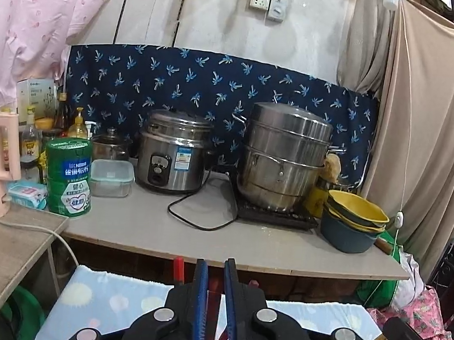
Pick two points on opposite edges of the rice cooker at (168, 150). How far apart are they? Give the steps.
Actual span ≈ 24.0 cm
Opposite edges: (139, 147), (210, 156)
Apparent span = √((210 - 139)² + (156 - 147)²) = 72 px
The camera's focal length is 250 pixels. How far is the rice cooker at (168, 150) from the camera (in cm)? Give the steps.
Depth = focal length × actual span / apparent span = 250 × 24.0 / 72 = 83.3 cm
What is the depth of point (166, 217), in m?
0.702
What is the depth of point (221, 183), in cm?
106.8
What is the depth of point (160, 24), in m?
0.926
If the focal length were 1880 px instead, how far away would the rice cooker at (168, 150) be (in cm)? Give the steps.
Depth = focal length × actual span / apparent span = 1880 × 24.0 / 72 = 626.7 cm
